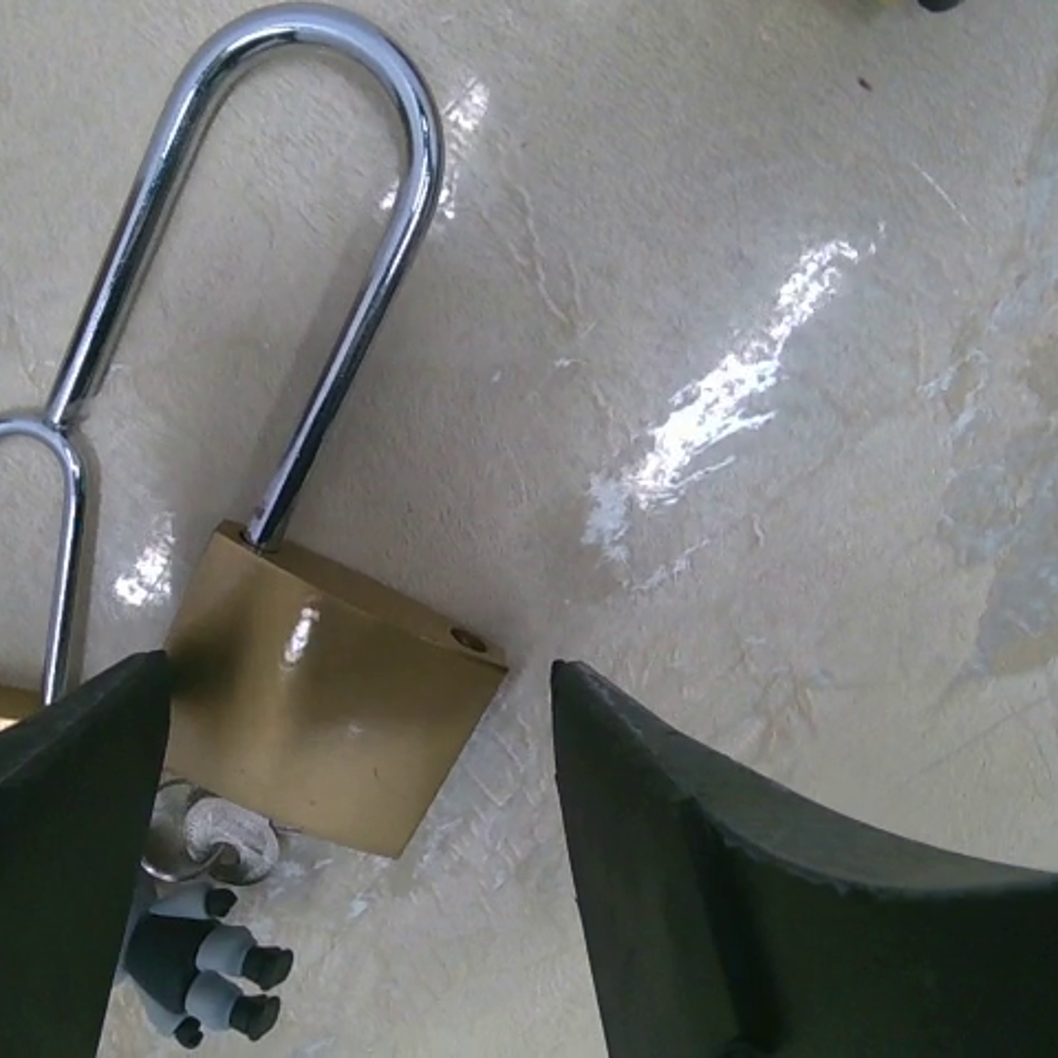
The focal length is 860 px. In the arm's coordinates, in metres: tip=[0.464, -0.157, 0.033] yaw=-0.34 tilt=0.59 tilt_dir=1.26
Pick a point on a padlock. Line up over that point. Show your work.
Padlock: at (331, 699)
Spot straight below the gripper: (358, 677)
Offset right in the picture ~ -0.004 m
Offset up in the picture ~ -0.004 m
Picture right, in the arm's axes = (cos(yaw), sin(yaw)) = (cos(-0.34), sin(-0.34)) = (0.943, -0.333)
Picture up, in the arm's axes = (-sin(yaw), cos(yaw)) = (0.333, 0.943)
Move = offset right * picture right + offset up * picture up = -0.004 * (0.943, -0.333) + (-0.004) * (0.333, 0.943) = (-0.005, -0.002) m
Target = tip + move = (0.464, -0.157) + (-0.005, -0.002) = (0.459, -0.159) m
Distance to move = sqrt((-0.005)**2 + (-0.002)**2) = 0.005 m
Lined up before the move (within 0.02 m)? 0.005 < 0.02, so yes
